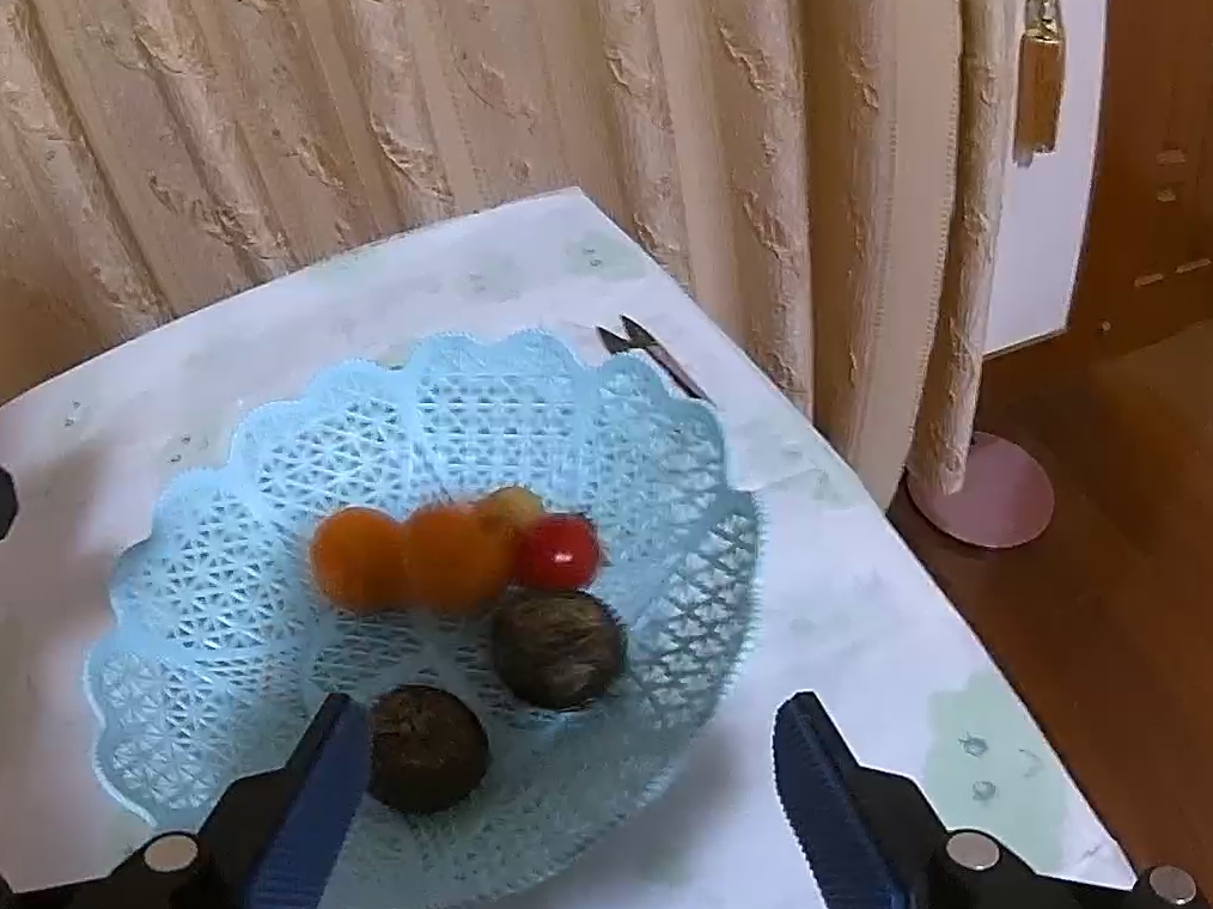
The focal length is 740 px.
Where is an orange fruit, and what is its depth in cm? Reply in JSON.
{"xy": [357, 553], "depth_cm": 24.6}
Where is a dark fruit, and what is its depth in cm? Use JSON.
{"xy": [556, 645], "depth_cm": 21.0}
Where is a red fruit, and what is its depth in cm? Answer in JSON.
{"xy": [562, 548], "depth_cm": 23.4}
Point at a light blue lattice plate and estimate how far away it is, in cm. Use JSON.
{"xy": [224, 651], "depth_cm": 23.9}
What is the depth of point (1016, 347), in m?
1.167
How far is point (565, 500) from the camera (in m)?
0.266
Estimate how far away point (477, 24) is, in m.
0.594
